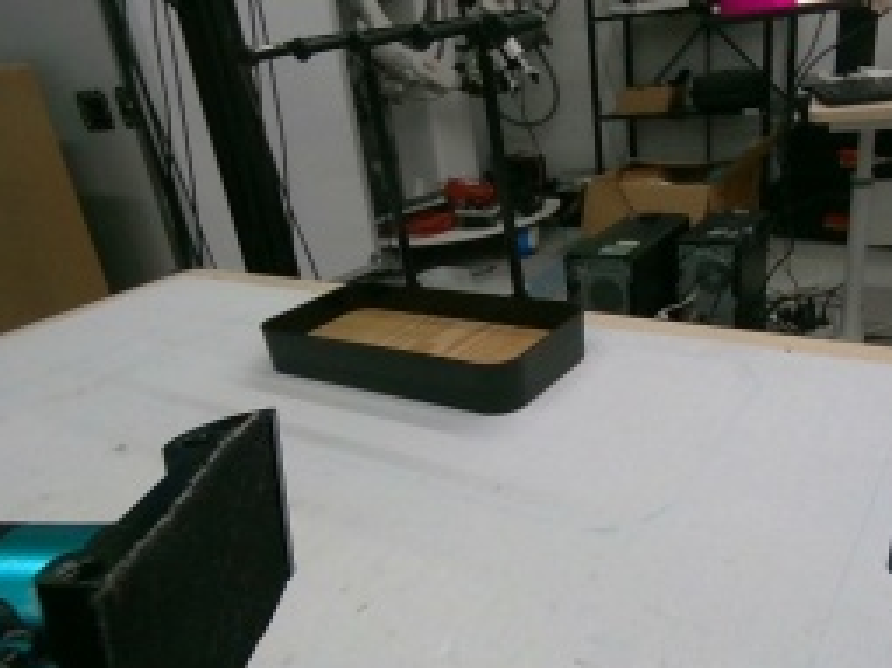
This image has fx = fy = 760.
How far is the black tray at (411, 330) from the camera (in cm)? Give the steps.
True size ≈ 20.0 cm
Edges: (263, 331), (576, 362)
Size in the image = √((576 − 263)² + (362 − 331)²) = 315 px
Distance from the camera = focal length × true size / size in the image = 760 × 20.0 / 315 = 48.3 cm
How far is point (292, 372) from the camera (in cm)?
49.0
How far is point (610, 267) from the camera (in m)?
1.72
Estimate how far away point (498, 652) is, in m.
0.25
